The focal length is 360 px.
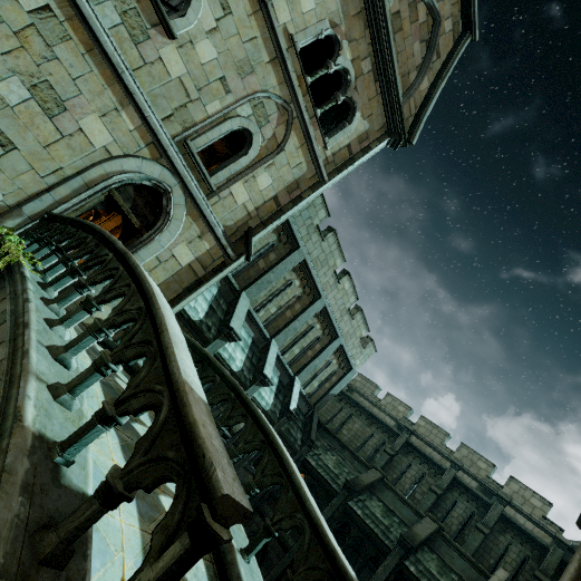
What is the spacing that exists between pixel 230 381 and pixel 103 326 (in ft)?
11.0

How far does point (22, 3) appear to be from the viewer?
24.9 ft

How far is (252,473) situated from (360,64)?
18.5 meters

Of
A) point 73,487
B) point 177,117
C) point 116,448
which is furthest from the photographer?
point 177,117

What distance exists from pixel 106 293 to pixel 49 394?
158 centimetres

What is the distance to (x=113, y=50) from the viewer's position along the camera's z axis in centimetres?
861

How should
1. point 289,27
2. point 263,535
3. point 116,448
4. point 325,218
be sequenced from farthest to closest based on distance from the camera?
point 325,218 → point 289,27 → point 263,535 → point 116,448

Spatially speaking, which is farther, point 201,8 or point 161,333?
point 201,8

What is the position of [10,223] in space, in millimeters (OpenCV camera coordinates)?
(-6141, -1442, 8430)

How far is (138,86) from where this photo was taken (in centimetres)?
914

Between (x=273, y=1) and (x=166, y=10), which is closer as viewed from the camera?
(x=273, y=1)

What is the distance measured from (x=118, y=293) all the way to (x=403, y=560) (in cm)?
1676

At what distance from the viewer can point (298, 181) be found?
41.7ft

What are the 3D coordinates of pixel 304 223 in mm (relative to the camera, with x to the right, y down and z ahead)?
(715, -2980, 16332)

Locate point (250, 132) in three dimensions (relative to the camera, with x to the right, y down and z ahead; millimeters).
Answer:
(-1171, -4771, 11229)

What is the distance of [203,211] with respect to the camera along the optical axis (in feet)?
35.2

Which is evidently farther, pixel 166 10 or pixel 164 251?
pixel 166 10

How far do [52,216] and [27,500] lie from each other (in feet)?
24.5

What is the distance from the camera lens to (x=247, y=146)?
37.6 feet

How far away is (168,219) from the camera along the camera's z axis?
10.3 m

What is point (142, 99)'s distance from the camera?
920cm

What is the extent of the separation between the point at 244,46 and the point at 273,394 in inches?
556

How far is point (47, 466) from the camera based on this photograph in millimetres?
2562
